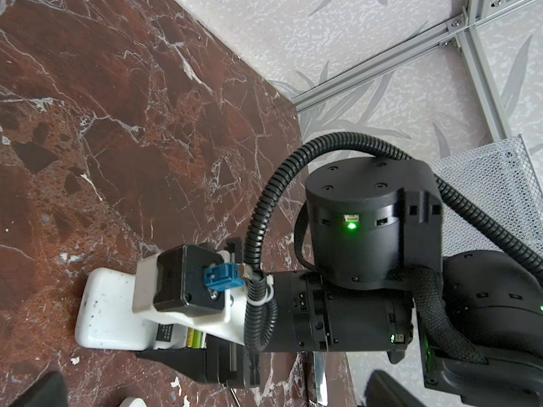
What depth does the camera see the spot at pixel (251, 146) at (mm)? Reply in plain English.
Estimated at 543 millimeters.
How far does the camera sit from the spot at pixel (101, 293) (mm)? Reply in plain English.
The camera is 203 millimeters from the spot at pixel (101, 293).
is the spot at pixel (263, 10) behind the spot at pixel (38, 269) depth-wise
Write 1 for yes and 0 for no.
1
